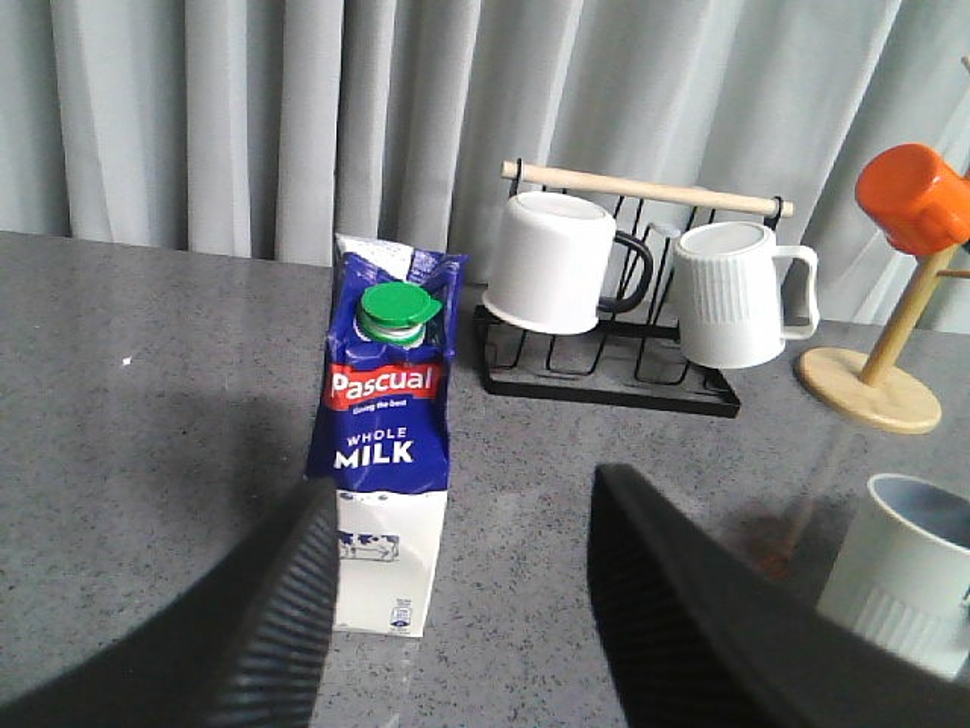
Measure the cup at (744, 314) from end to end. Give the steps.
Real size ≈ 11.6 cm
Edges: (744, 222), (744, 366)
Size in the image = 366 - 222 = 144 px
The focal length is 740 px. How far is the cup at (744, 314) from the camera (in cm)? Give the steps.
Depth = focal length · real size / size in the image = 740 · 11.6 / 144 = 59.6 cm
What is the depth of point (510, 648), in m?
0.411
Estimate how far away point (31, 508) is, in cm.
43.5
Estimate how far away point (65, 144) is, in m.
0.681
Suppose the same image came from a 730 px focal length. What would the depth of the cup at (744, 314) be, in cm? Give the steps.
Depth = focal length · real size / size in the image = 730 · 11.6 / 144 = 58.8 cm
